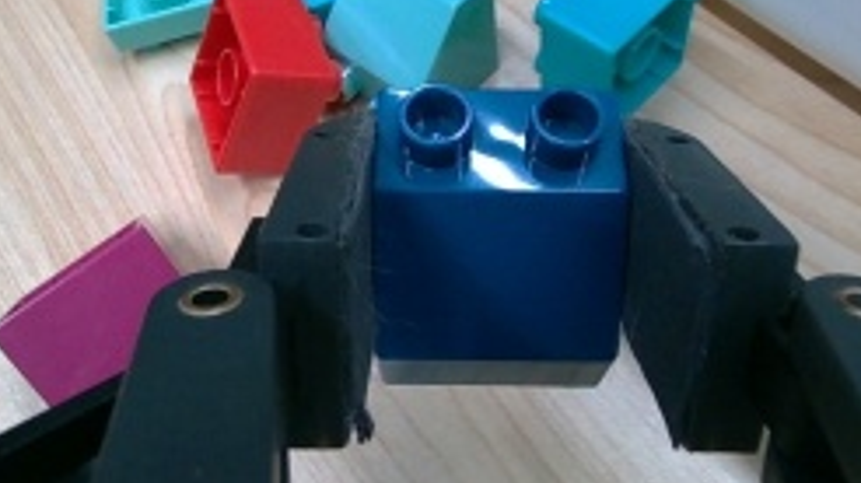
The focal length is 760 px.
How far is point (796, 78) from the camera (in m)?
0.179
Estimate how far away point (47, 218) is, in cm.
18.2
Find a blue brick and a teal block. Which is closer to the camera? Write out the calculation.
Blue brick: pixel (498, 162), depth ≈ 9.6 cm
Teal block: pixel (411, 26), depth ≈ 16.8 cm
Compare the depths: 9.6 < 16.8
Answer: blue brick
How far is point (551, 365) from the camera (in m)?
0.100
